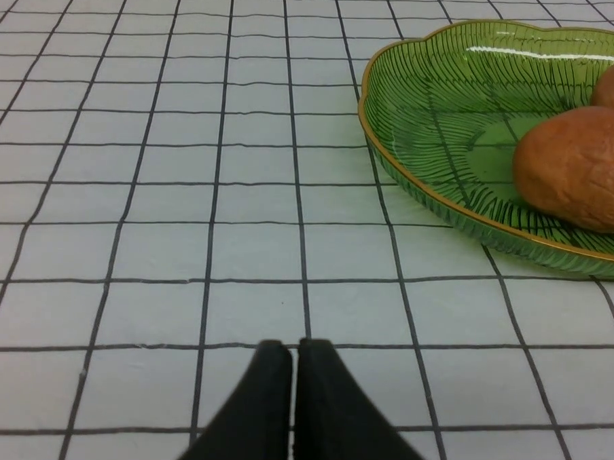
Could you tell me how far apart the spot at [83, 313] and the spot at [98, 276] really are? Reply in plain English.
The distance separating the spot at [83, 313] and the spot at [98, 276] is roughly 2.3 centimeters.
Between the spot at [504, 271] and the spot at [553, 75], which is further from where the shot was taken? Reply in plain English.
Given the spot at [553, 75] and the spot at [504, 271], the farther one from the lens is the spot at [553, 75].
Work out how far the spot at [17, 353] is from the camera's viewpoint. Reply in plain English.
From the viewpoint of this photo, the spot at [17, 353] is 25.1 centimeters away.
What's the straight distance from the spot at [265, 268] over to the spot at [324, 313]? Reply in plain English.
Going straight from the spot at [265, 268] to the spot at [324, 313] covers 4.0 centimeters.
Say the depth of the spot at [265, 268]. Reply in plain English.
Along the camera's viewing axis, the spot at [265, 268] is 29.9 centimeters out.
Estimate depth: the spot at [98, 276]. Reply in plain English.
The spot at [98, 276] appears at a camera distance of 28.7 centimeters.
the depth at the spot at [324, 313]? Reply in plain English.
From where the picture was taken, the spot at [324, 313] is about 27.9 centimeters away.
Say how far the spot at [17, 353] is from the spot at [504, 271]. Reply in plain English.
The spot at [17, 353] and the spot at [504, 271] sit about 22.8 centimeters from each other.
